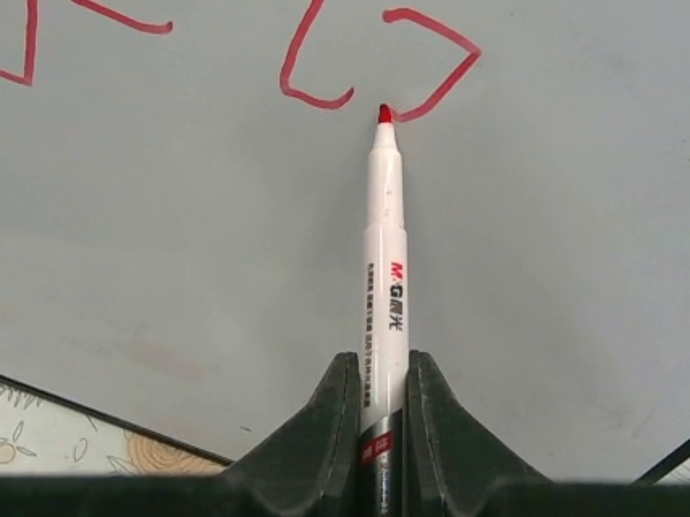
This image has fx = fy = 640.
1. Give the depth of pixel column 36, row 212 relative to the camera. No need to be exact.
9 inches.
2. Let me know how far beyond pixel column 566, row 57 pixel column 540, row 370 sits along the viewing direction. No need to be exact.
3 inches.
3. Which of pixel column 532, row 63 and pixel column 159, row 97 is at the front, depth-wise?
Pixel column 532, row 63.
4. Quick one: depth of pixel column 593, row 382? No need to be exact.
8 inches.
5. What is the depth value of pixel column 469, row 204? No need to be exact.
7 inches.
